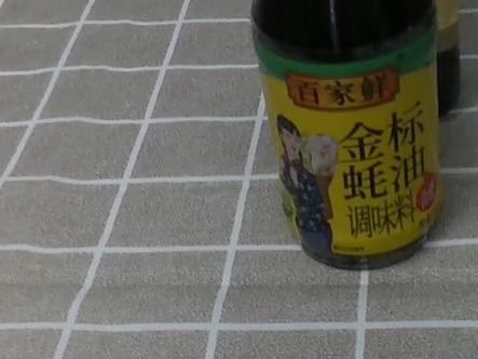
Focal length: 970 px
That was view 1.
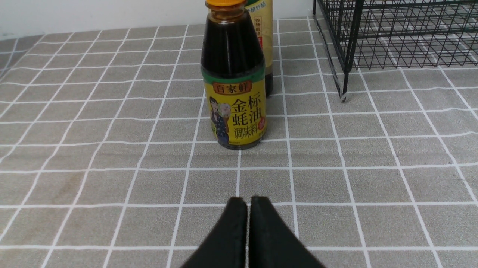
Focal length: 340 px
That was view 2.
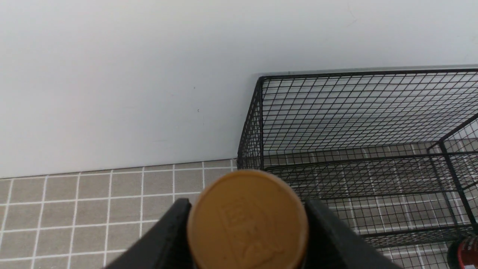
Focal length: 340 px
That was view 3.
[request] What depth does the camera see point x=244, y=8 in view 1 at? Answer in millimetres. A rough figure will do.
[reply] around 469 mm
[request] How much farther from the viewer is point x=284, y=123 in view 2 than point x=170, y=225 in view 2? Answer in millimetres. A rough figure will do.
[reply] around 85 mm
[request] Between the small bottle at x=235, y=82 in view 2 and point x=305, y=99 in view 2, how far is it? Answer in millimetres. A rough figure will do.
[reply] around 132 mm
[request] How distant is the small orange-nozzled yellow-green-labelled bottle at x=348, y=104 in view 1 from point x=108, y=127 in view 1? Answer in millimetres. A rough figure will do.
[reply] around 154 mm
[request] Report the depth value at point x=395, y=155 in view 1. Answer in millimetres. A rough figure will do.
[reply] around 291 mm
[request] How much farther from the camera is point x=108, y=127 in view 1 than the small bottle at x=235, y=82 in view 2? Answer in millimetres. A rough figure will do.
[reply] 136 mm
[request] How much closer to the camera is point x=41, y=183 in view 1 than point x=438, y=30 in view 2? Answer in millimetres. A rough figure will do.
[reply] 74 mm
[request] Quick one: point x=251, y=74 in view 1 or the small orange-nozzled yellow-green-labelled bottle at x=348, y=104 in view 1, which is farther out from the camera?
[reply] point x=251, y=74 in view 1
